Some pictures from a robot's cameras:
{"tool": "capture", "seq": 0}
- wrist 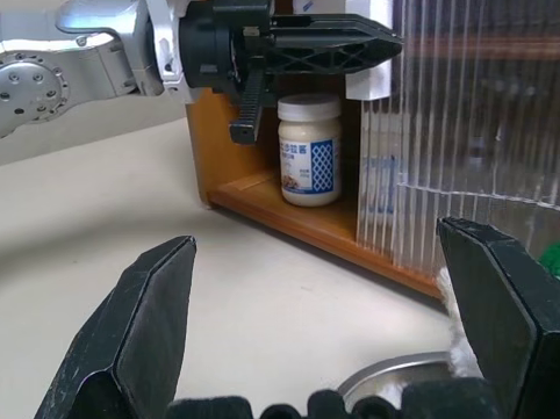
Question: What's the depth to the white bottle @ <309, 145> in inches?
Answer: 15.0 in

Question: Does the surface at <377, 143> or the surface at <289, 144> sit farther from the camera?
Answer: the surface at <289, 144>

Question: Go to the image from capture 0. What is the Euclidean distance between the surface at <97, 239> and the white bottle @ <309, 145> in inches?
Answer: 7.9 in

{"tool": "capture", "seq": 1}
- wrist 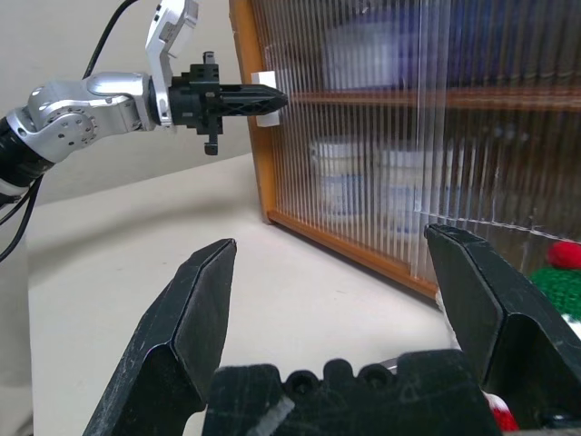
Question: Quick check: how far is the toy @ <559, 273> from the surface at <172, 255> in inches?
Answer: 13.3 in

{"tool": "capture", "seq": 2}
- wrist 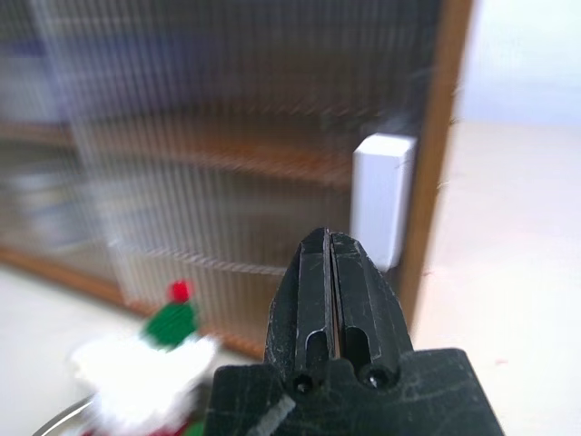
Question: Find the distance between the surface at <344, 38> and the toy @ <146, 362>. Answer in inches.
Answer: 6.3 in

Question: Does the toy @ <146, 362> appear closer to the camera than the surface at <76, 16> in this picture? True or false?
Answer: true

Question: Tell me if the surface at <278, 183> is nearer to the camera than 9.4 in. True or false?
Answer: true

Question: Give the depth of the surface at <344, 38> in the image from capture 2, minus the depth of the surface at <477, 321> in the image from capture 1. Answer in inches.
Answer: 2.7 in

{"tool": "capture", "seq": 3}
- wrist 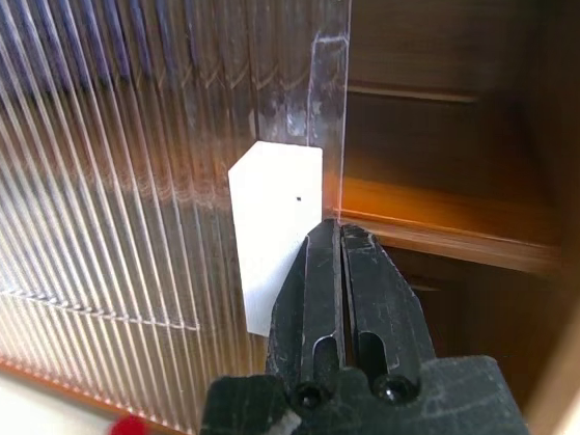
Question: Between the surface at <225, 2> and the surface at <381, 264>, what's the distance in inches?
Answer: 3.0 in

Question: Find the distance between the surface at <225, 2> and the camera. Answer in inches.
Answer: 4.1 in

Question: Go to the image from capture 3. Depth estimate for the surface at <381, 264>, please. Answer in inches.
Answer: 3.6 in

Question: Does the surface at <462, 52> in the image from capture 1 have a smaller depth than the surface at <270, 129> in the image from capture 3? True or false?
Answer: false

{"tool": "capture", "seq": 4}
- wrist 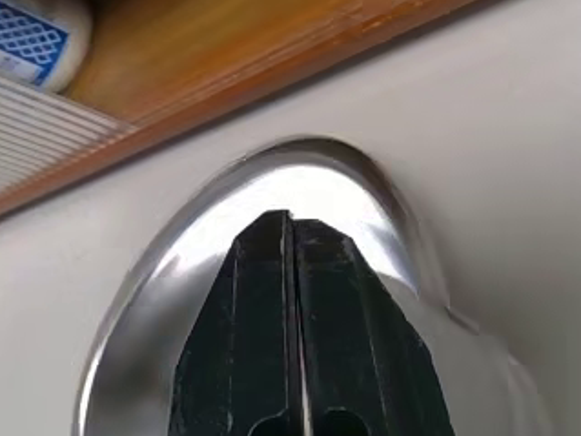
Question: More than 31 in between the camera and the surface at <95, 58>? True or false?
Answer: false

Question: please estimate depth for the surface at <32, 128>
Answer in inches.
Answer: 12.0 in

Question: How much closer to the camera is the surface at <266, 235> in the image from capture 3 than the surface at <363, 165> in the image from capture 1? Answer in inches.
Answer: 7.7 in

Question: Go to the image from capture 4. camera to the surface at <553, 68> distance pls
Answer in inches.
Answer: 8.1 in

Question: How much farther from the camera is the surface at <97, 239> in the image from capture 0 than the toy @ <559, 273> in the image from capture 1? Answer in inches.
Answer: 9.5 in

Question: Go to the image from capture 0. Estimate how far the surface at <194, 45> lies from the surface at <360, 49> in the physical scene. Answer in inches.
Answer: 3.6 in

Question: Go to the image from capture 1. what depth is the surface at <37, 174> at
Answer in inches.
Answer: 13.6 in

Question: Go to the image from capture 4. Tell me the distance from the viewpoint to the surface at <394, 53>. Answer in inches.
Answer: 9.6 in

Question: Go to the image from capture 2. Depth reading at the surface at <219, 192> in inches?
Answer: 7.8 in

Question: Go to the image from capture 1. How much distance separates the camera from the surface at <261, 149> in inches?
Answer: 16.0 in

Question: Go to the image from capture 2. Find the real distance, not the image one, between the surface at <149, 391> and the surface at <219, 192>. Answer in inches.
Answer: 4.0 in

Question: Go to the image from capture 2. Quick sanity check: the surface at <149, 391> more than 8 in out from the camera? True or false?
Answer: false

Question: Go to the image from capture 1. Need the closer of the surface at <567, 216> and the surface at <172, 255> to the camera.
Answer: the surface at <567, 216>

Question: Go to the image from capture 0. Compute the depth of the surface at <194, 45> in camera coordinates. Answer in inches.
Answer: 10.0 in

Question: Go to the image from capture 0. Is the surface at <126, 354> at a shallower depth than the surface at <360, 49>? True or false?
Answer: true

